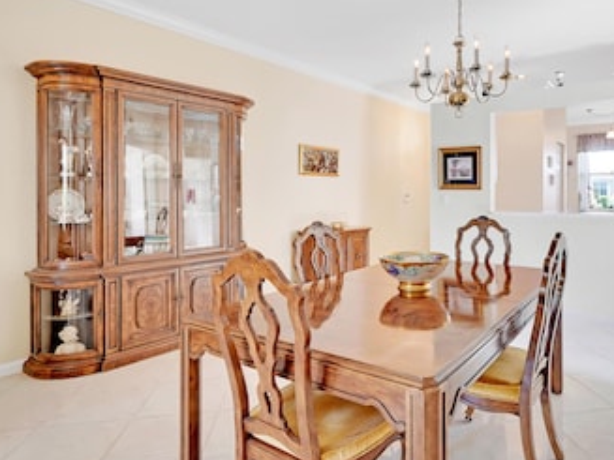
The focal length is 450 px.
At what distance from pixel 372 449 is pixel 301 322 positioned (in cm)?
55

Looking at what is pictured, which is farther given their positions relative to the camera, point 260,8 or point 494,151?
point 494,151

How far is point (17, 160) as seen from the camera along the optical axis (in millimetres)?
3191

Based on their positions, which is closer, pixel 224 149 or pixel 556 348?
pixel 556 348

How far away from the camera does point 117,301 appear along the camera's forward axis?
11.0ft

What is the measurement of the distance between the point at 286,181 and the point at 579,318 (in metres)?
3.21

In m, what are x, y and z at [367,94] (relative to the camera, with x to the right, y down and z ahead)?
(0.85, -1.85, 5.89)

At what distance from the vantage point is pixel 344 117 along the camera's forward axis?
219 inches

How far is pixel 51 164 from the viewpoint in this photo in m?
3.26

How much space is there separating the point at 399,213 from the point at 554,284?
4961 mm

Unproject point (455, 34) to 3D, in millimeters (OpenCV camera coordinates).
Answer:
(1332, -1748, 3680)

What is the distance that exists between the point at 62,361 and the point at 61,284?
1.55ft

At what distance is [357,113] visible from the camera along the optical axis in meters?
5.75

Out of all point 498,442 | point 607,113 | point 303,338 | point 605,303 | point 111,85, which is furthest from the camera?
point 607,113

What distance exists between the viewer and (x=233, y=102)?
3903 millimetres

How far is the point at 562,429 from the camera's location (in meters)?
2.22

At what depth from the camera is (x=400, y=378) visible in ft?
3.98

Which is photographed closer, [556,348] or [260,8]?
[556,348]

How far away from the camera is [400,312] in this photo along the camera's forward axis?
1.81 meters

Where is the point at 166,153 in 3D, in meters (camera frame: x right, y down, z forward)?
(-1.02, -0.61, 3.61)

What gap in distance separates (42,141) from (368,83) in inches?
147

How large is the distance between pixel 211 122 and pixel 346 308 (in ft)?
8.13

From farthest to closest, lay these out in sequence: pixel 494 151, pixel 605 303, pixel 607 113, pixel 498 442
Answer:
1. pixel 607 113
2. pixel 494 151
3. pixel 605 303
4. pixel 498 442
